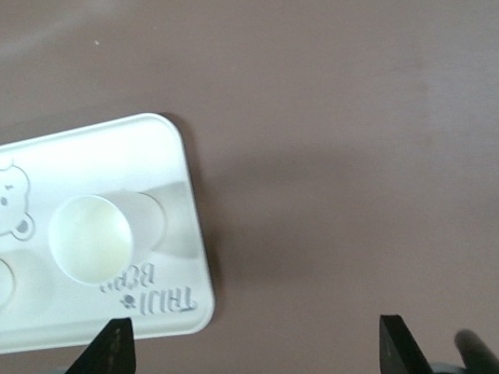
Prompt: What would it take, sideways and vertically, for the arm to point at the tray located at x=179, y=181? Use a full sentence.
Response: To line the gripper up with the tray, it should move 89 mm left and 21 mm up.

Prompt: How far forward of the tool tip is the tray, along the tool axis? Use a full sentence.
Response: The gripper's remaining advance to be level with the tray is 251 mm.

